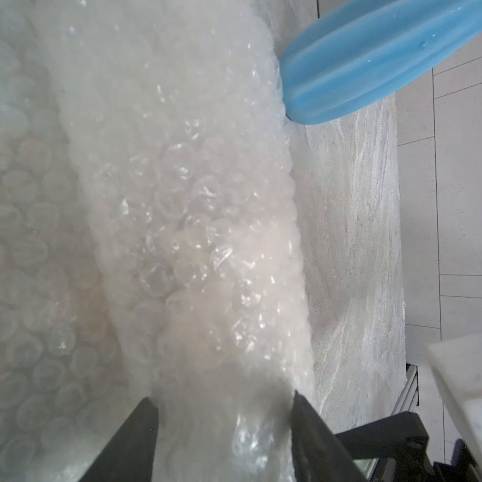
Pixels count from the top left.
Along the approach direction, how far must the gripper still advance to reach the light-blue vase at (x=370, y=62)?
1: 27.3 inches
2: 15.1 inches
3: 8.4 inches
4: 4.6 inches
4
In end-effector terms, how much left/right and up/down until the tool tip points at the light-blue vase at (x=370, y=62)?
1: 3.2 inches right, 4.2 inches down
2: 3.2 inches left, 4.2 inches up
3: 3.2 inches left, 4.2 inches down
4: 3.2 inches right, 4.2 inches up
4
